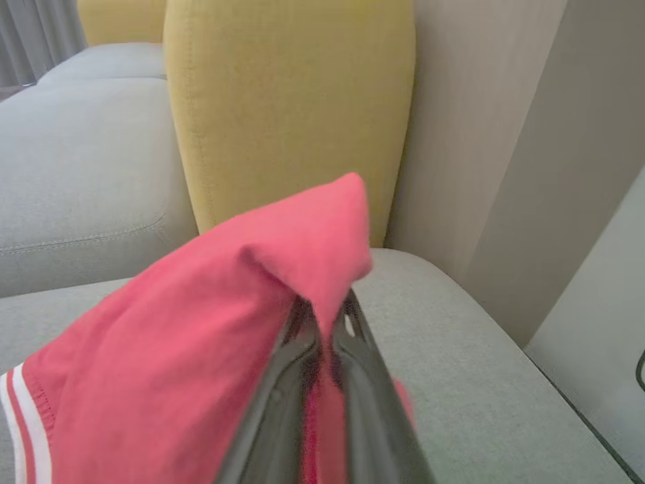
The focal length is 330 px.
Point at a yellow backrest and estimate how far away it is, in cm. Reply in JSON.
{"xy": [287, 100], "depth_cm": 37.6}
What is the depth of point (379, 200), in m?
0.512
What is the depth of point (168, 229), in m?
0.521
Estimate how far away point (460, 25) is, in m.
0.366
